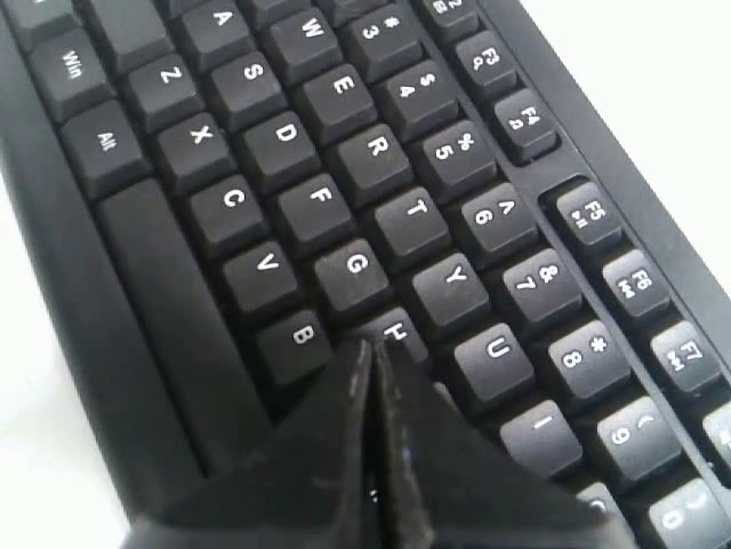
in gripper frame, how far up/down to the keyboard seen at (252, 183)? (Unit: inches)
Up 1.6 inches.

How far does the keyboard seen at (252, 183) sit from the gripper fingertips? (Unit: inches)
About 2.4 inches.

